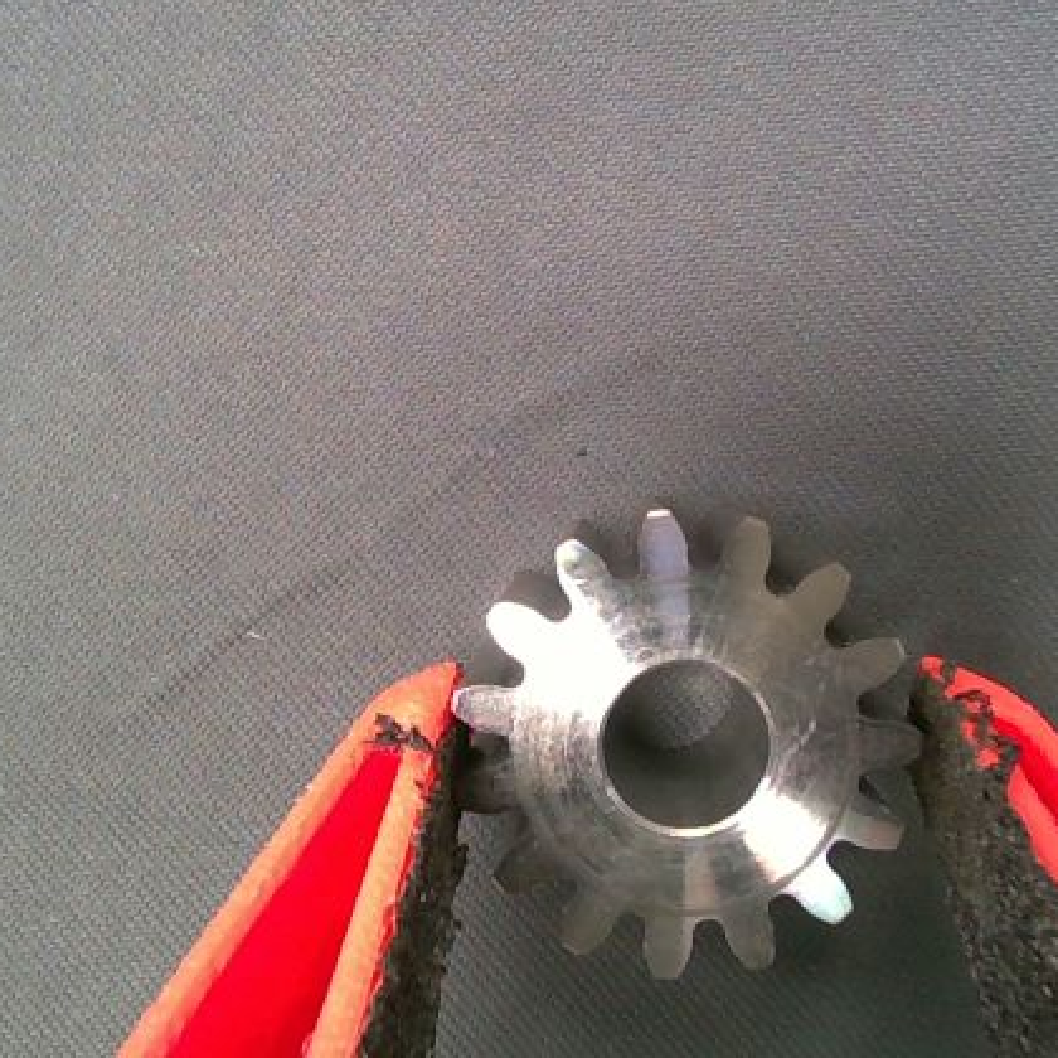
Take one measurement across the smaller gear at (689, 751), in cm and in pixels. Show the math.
True size ≈ 3.5 cm
Edge pixels: (662, 513), (709, 919)
Size in pixels = sqrt((709 - 662)^2 + (919 - 513)^2) = 409 px
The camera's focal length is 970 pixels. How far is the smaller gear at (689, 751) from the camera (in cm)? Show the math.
Depth = focal length * true size / size in pixels = 970 * 3.5 / 409 = 8.3 cm
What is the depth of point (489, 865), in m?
0.106
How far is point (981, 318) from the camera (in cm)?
10.5
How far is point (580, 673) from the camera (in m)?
0.084
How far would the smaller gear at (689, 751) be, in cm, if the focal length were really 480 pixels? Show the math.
Depth = focal length * true size / size in pixels = 480 * 3.5 / 409 = 4.1 cm
